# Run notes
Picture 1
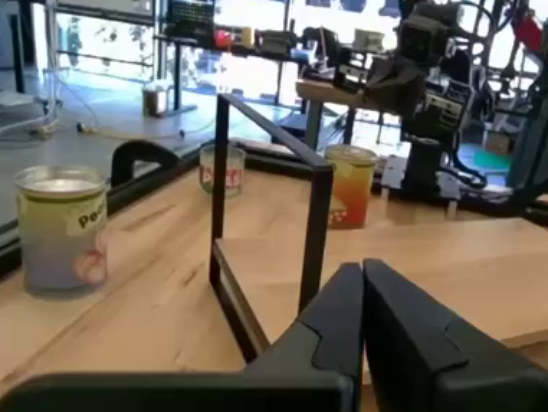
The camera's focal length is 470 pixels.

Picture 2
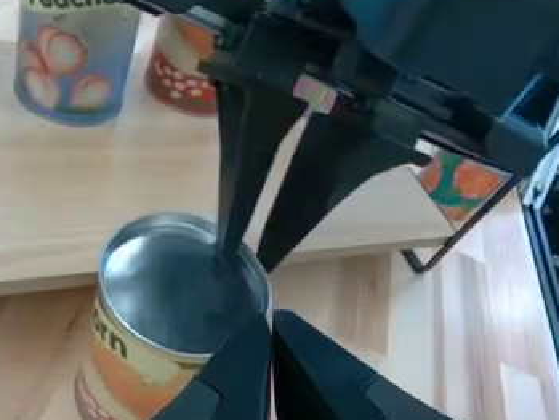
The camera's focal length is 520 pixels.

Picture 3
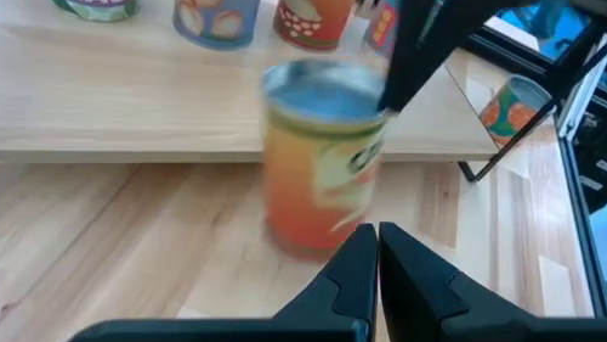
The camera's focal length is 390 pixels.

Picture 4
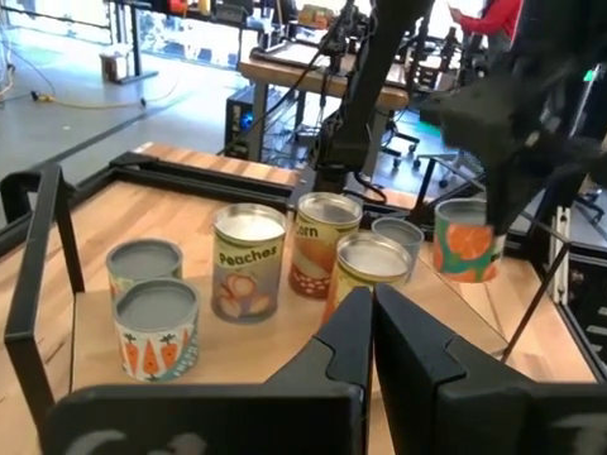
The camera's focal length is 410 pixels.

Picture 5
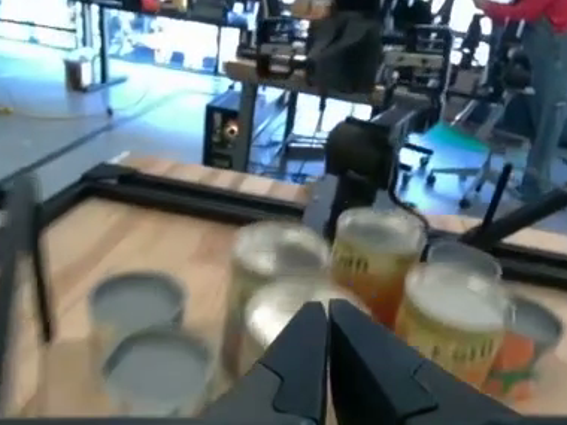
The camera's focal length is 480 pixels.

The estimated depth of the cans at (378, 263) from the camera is 0.34 m.
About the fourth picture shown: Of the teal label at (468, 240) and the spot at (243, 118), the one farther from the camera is the spot at (243, 118).
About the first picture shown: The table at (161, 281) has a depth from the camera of 0.45 m.
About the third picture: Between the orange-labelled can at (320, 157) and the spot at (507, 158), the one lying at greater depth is the spot at (507, 158).
